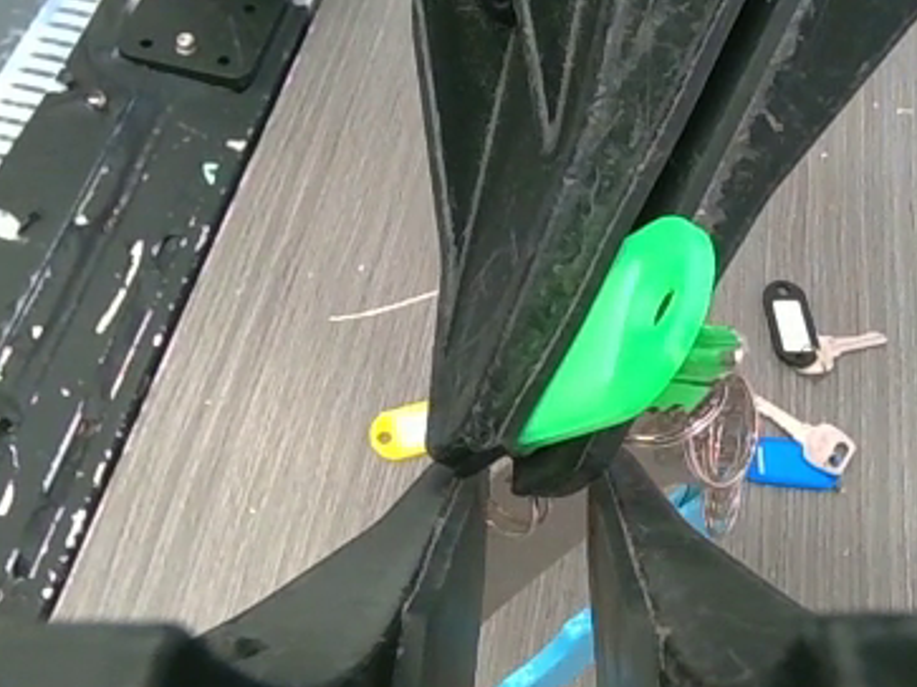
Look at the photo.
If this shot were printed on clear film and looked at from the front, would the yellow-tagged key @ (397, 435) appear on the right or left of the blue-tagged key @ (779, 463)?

Left

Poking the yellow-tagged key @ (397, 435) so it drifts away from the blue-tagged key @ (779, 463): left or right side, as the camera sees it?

Right

